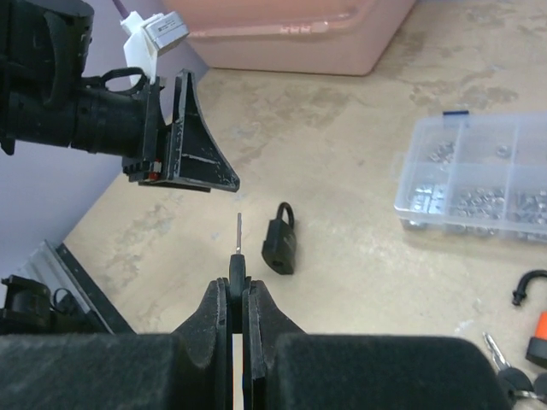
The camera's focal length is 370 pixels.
Give me a length estimate for the black padlock. (in centimeters)
8.7
need distance the black padlock near column 279, row 243 to the key near column 515, row 383
(in centimeters)
24.6
Of the key near column 515, row 383 and the black padlock, which one is farther from the camera?
black padlock
